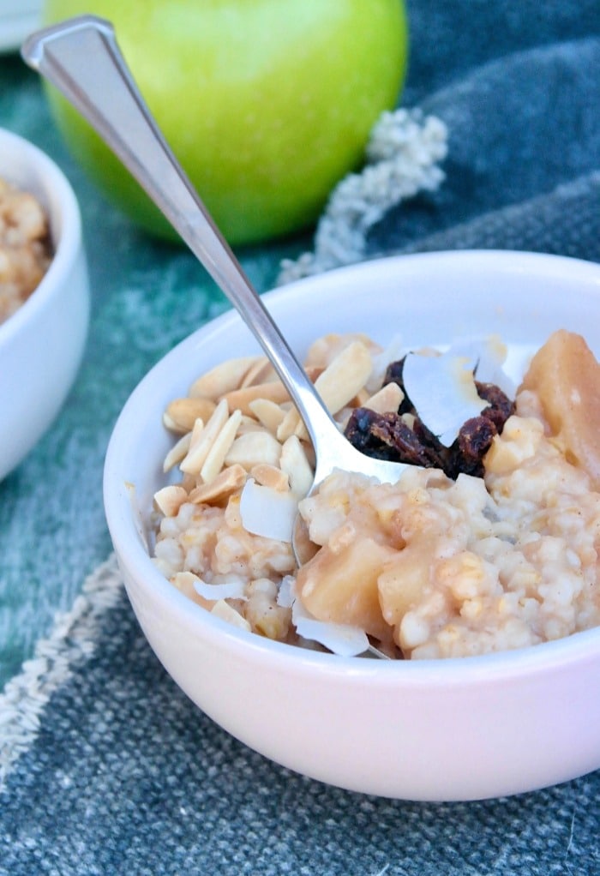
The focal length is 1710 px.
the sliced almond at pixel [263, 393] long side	2.1 centimeters
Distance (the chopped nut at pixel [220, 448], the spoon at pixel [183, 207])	5.7 centimeters
